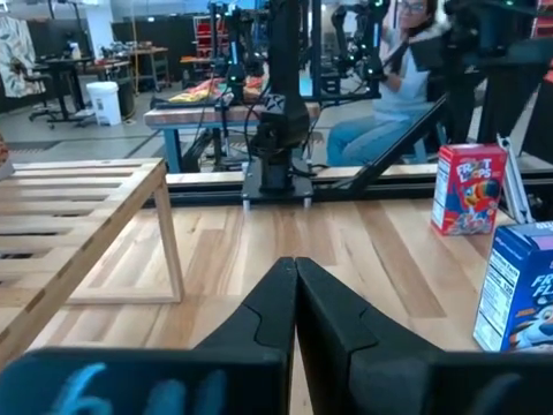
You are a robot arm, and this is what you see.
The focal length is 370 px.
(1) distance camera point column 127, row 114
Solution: 547.3 centimeters.
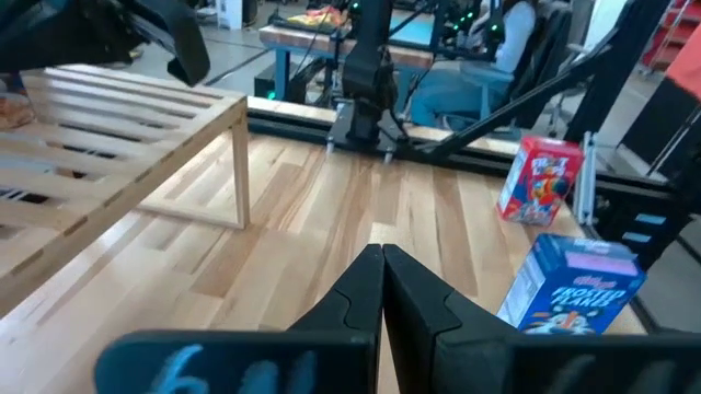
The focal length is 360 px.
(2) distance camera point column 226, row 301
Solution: 35.1 centimeters.
